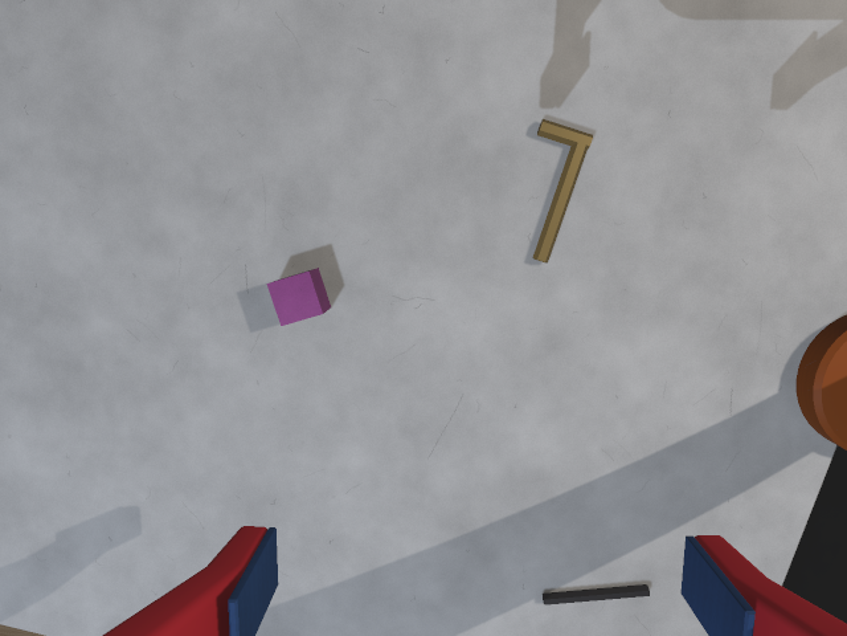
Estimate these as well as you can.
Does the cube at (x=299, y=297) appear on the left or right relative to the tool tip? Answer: Left.
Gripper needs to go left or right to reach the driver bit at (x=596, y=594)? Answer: Right.
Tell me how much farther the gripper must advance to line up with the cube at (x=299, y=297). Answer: 21 cm.
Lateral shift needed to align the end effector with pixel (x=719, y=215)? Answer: 16 cm right.
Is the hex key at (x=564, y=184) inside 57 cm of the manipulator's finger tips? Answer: Yep.
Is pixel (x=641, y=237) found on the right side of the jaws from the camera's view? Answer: Yep.
